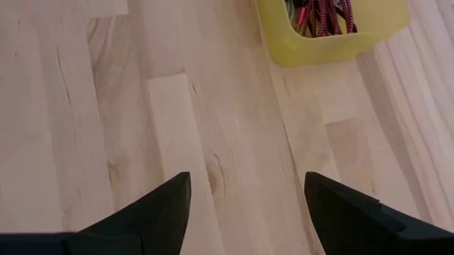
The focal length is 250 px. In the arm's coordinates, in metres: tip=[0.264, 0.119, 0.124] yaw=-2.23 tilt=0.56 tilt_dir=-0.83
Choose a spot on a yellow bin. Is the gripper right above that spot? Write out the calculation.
Yellow bin: at (381, 15)
Where the gripper would land: (223, 184)
Gap right in the picture ≈ 0.159 m
Gap up in the picture ≈ 0.170 m
Picture right, in the arm's axes = (cos(yaw), sin(yaw)) = (cos(-2.23), sin(-2.23)) = (-0.612, -0.790)
Picture up, in the arm's axes = (-sin(yaw), cos(yaw)) = (0.790, -0.612)
Move = gap right × picture right + gap up × picture up = 0.159 × (-0.612, -0.790) + 0.170 × (0.790, -0.612) = (0.037, -0.230) m
Target = tip + move = (0.264, 0.119) + (0.037, -0.230) = (0.301, -0.111) m
Distance to move = √(0.037² + (-0.230)²) = 0.233 m
Lined up (within 0.02 m)? 0.233 ≥ 0.02, so no
